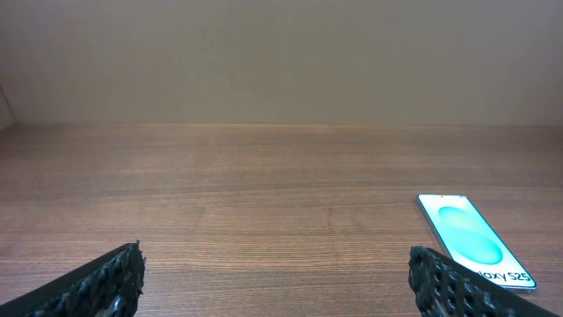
[request] Compared with the jaws, is the phone on the left or the right?
[reply] right
[request] The phone — how far ahead of the fingertips along the approach axis?
[reply] 173 millimeters
